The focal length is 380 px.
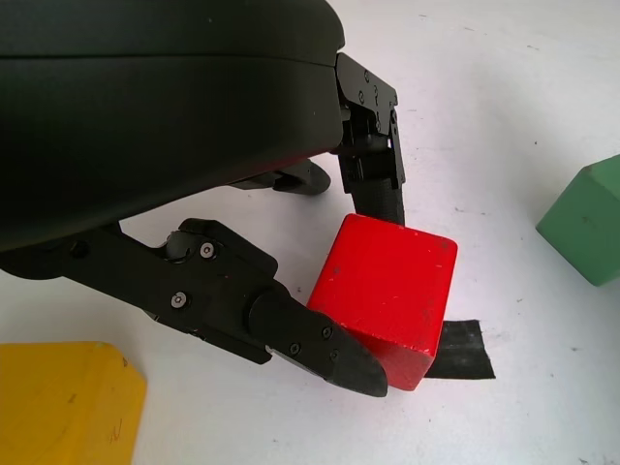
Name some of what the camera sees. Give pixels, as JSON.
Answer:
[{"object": "red block", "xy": [387, 292]}]

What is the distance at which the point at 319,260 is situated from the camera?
0.219 m
